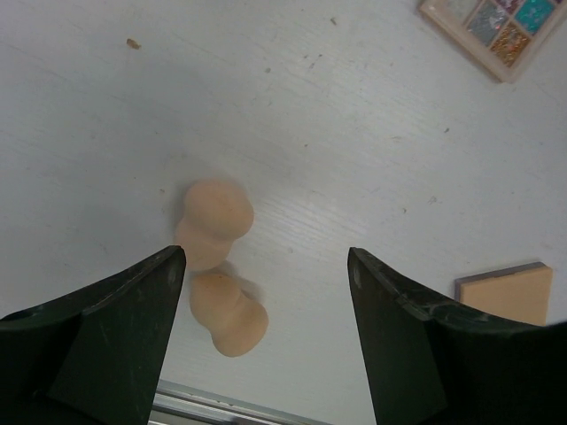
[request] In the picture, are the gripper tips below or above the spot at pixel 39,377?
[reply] above
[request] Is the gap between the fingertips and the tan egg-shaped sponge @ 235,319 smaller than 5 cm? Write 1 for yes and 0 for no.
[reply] 0
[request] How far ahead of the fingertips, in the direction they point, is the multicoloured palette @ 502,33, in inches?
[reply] about 4.8 in
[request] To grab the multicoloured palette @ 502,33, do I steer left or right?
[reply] right
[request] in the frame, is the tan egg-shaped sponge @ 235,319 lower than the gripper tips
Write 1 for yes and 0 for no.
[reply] 1
